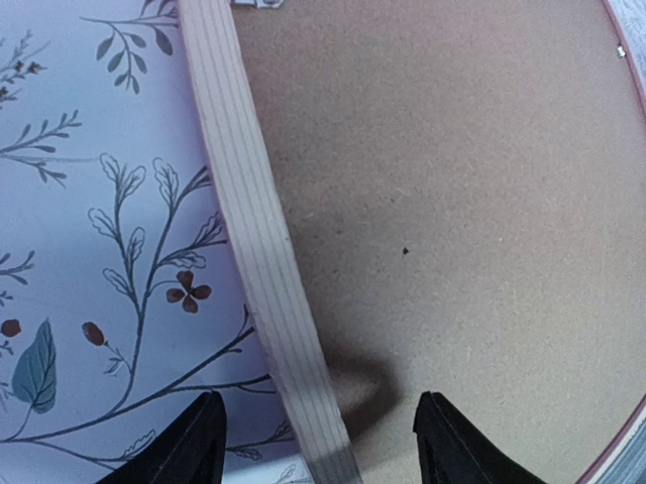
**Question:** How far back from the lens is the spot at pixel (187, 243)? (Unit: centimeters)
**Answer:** 9.4 centimeters.

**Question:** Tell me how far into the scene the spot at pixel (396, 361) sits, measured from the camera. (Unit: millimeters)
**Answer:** 113 millimeters.

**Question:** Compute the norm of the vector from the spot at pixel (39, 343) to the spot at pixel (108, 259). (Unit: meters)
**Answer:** 0.037 meters.

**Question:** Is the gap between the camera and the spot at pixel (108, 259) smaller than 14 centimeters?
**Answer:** Yes.

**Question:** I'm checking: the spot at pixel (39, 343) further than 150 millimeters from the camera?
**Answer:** No.

